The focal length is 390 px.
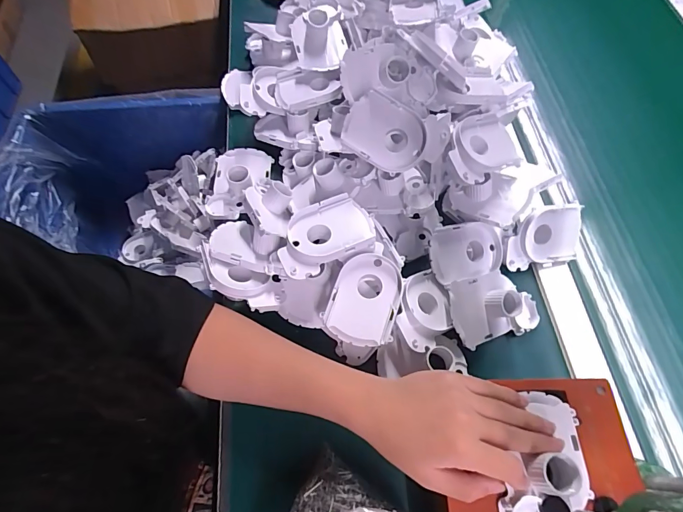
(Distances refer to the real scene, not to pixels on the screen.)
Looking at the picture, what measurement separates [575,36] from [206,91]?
1.00 metres

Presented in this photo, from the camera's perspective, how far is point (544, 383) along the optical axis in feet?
1.05

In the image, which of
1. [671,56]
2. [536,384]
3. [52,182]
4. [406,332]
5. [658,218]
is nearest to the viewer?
[536,384]

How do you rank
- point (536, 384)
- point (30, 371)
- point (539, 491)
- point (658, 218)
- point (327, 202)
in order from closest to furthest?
point (30, 371)
point (539, 491)
point (536, 384)
point (327, 202)
point (658, 218)

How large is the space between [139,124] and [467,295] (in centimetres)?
68.5

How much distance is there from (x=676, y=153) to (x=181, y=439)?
1.46m

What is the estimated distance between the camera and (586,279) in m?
0.46

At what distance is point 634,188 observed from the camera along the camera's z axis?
4.077 ft

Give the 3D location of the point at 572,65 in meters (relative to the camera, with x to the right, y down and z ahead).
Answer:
(0.660, -0.546, 1.120)

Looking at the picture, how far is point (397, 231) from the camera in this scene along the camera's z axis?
0.44 m

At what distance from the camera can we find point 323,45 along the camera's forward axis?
48.0 cm

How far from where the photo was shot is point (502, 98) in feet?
1.48

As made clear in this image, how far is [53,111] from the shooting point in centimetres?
67.7

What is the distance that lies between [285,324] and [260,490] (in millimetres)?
145

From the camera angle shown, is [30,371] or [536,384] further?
[536,384]

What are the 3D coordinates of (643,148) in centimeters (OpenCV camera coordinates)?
(90.3, -32.3, 117.0)

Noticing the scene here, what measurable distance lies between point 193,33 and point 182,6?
66 mm

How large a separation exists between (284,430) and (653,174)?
138.5 cm

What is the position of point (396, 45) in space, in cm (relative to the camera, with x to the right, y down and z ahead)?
(5.8, -22.3, 41.5)

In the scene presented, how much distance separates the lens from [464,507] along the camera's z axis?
0.28 metres

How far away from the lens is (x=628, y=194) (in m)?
1.26

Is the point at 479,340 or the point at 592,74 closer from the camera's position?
the point at 479,340

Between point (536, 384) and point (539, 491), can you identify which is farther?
point (536, 384)
